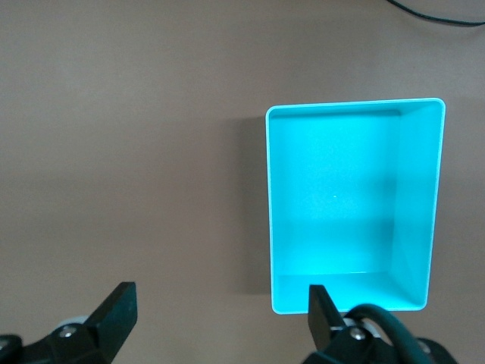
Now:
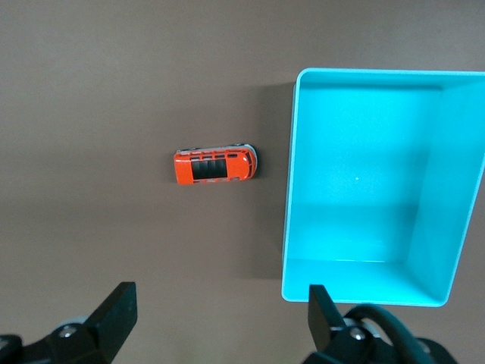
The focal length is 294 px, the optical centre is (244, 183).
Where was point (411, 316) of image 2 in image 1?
hidden
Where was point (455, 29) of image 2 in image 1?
[427, 65]
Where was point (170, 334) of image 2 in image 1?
[173, 346]
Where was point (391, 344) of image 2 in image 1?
on the gripper
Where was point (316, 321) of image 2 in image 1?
on the gripper
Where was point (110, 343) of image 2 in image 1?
on the gripper
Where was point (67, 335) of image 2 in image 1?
on the gripper
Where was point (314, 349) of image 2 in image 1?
on the gripper
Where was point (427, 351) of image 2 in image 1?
on the gripper
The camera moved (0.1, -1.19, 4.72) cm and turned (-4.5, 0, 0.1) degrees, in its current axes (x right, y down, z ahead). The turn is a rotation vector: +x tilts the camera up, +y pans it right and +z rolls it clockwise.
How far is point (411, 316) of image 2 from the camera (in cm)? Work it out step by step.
Match in image 1: hidden, so can't triangulate
Depth ≈ 54.4 cm
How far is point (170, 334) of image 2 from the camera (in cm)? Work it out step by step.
Match in image 1: (173, 346)
Lens distortion: small
Corrected for the turn = (173, 346) rotated by (4.5, 0, -0.1) degrees = (176, 317)
Disparity in y = 317 − 334 = -17 px
Pixels from centre = 317 − 183 = 134 px
Depth = (focal length × move down − pixels from centre × move ahead) / disparity = (294 × (-1.19) − 134 × 4.72) / (-17) = (-349.86 − 632.48) / (-17) = -982.34 / (-17) = 57.8 cm
